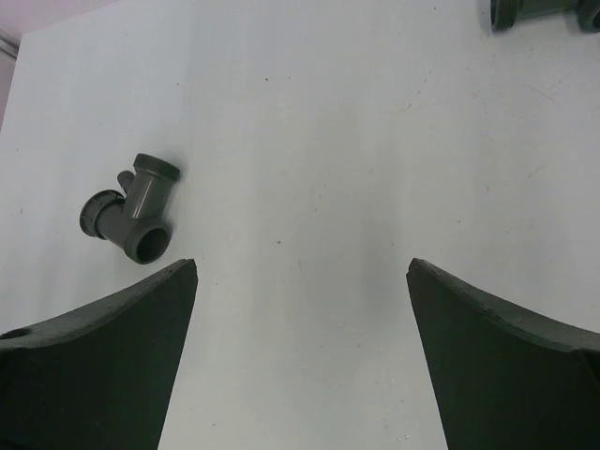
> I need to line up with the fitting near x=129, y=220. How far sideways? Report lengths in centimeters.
Left by 21.2 centimeters
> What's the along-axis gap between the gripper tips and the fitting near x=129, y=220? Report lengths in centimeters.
20.6 centimeters
